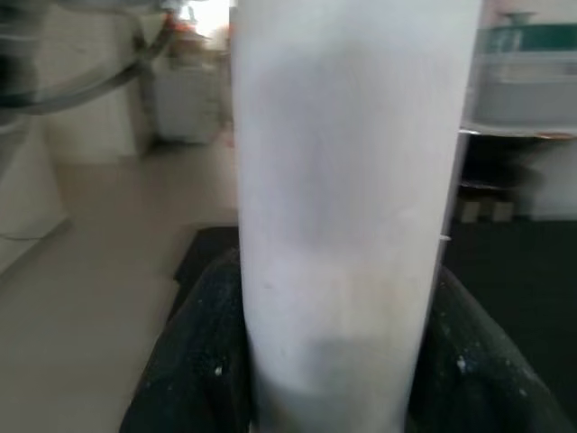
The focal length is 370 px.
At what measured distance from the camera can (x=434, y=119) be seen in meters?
0.053

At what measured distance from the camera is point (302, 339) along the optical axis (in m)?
0.058

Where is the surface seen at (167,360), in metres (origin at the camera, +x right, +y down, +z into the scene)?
(-0.020, 0.023, 0.059)

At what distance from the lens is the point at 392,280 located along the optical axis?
2.21 inches

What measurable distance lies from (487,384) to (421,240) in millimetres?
25

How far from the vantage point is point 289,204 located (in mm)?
54

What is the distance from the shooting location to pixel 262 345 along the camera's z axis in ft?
0.205

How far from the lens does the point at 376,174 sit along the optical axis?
0.052m

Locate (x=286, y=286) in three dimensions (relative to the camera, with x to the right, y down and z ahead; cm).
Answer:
(-0.1, 1.1, 5.7)

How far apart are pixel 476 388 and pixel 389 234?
0.097 ft

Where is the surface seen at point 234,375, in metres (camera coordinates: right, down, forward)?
(-0.010, 0.027, 0.062)

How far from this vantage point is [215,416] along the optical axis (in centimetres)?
6.1

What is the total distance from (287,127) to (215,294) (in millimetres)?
35

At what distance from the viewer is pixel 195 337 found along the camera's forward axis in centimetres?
6.1

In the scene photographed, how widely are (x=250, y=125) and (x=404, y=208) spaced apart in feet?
0.086

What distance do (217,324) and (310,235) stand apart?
0.024 meters

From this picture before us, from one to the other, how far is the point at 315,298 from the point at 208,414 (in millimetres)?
27

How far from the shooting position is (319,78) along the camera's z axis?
5.0cm
